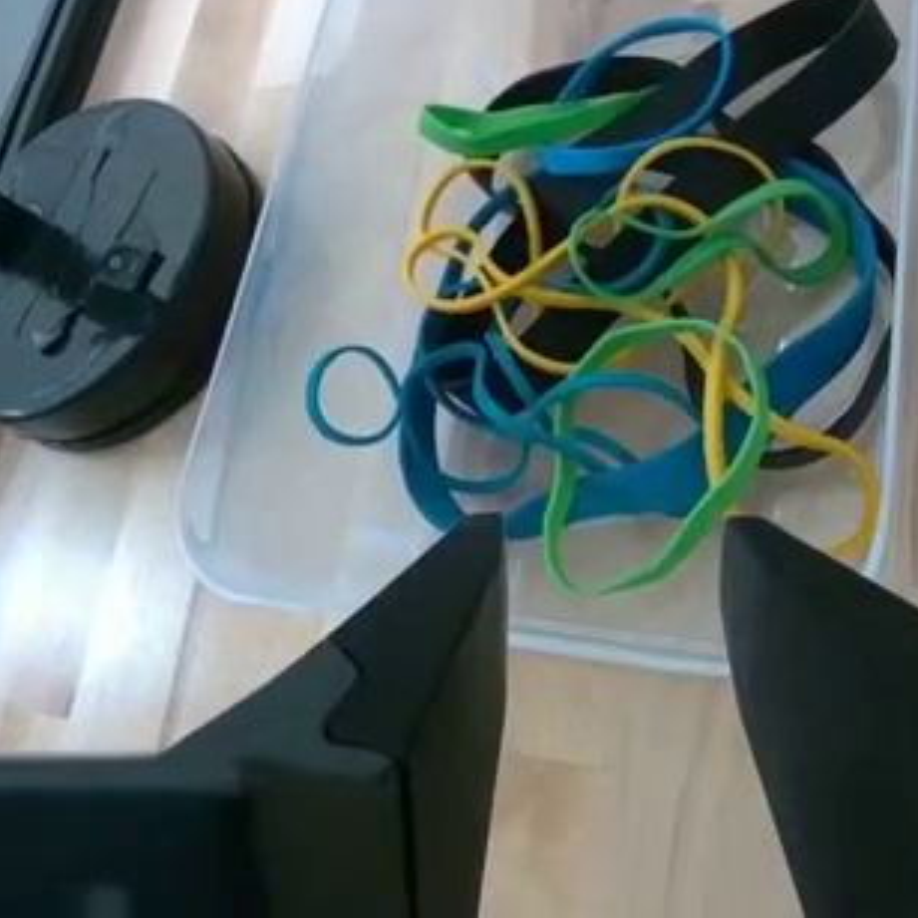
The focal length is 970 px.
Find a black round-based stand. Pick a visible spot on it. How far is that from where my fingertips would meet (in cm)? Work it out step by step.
Where the fingertips would meet: pixel (618, 558), depth ≈ 11.0 cm
Black round-based stand: pixel (58, 369), depth ≈ 30.9 cm
Ahead = object depth - fingertip depth = 30.9 - 11.0 = 19.9 cm
Right of the fingertips ≈ -16.1 cm
Down from the fingertips ≈ -2.6 cm
Straight-line distance = √(ahead² + right² + down²) = √(19.9² + (-16.1)² + (-2.6)²) = 25.7 cm
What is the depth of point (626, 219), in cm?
22.4
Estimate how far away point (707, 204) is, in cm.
23.3
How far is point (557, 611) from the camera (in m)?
0.242
